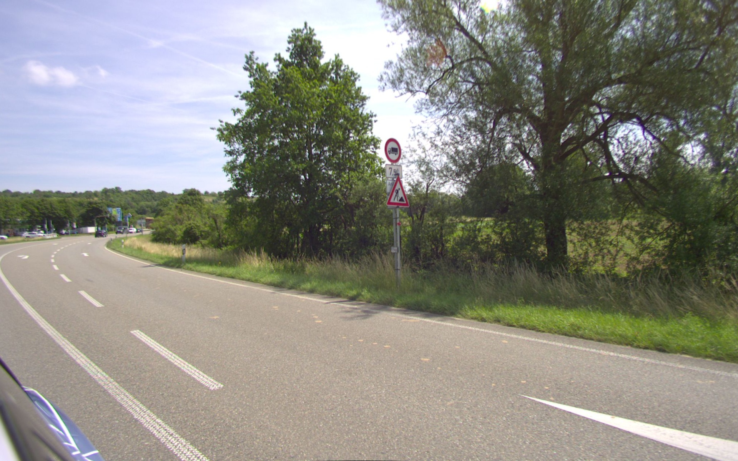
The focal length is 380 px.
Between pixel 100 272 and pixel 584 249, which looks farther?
pixel 100 272

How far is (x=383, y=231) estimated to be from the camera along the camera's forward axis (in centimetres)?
1859

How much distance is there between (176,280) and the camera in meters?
12.9

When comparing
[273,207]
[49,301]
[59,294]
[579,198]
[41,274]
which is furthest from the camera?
[273,207]

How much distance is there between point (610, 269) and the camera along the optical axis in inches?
484

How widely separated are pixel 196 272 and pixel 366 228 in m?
8.00

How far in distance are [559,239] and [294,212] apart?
58.2 ft

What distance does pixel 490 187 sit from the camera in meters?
13.4

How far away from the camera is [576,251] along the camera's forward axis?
13.3m

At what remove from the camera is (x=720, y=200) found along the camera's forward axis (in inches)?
421

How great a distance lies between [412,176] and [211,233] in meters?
25.2

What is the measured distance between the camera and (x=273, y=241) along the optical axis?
24.8 meters

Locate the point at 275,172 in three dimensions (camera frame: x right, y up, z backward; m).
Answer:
(-4.58, 2.87, -19.91)

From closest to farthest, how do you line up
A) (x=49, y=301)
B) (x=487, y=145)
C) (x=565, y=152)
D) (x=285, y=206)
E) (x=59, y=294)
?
(x=49, y=301) < (x=59, y=294) < (x=487, y=145) < (x=565, y=152) < (x=285, y=206)

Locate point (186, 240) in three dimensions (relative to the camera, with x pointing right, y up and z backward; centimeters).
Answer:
(-1804, -110, -3926)

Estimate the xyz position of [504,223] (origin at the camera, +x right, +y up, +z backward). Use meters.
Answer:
(5.28, 0.21, -14.31)

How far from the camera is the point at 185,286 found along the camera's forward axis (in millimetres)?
11339

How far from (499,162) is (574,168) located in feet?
9.74

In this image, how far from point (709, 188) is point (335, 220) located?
16558mm

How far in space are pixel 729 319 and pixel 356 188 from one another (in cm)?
1725

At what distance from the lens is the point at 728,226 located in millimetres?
9927

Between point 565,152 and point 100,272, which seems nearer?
point 565,152

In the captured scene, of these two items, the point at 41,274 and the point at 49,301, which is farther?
the point at 41,274
